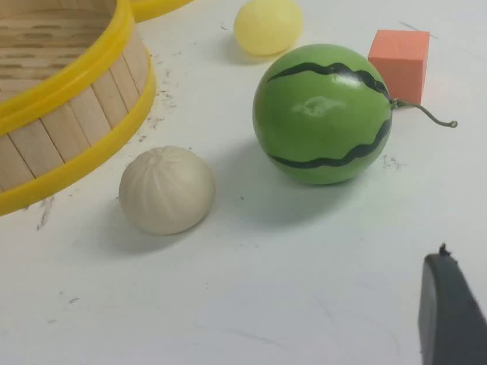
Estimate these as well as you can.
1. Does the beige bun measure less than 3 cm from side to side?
no
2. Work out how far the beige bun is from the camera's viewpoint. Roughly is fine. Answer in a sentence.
In camera coordinates, the beige bun has a depth of 27 cm.
